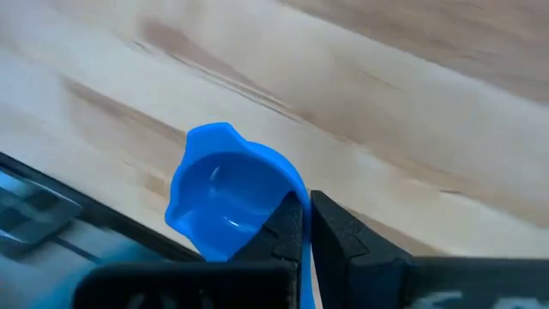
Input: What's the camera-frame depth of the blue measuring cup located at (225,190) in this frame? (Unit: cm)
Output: approx. 11.8 cm
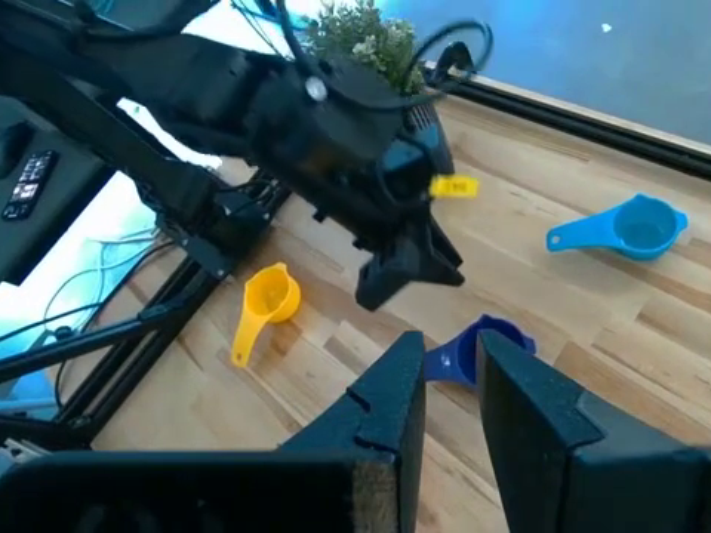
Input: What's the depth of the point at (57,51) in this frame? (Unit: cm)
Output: approx. 36.5 cm
